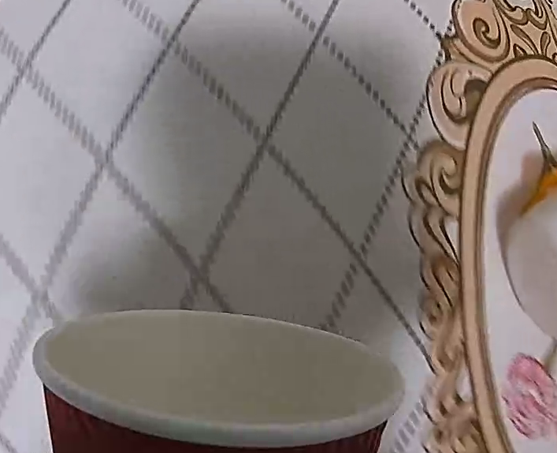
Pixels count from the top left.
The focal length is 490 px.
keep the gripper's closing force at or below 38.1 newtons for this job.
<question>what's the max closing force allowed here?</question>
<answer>38.1 newtons</answer>
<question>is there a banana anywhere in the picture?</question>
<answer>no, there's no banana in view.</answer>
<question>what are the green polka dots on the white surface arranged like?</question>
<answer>there aren't any green polka dots, the white surface has grey crisscrossing lines that form diamonds.</answer>
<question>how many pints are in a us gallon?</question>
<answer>8 pints</answer>
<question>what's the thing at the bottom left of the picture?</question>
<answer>a paper cup</answer>
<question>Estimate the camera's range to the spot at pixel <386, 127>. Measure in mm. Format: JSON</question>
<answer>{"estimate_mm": 230}</answer>
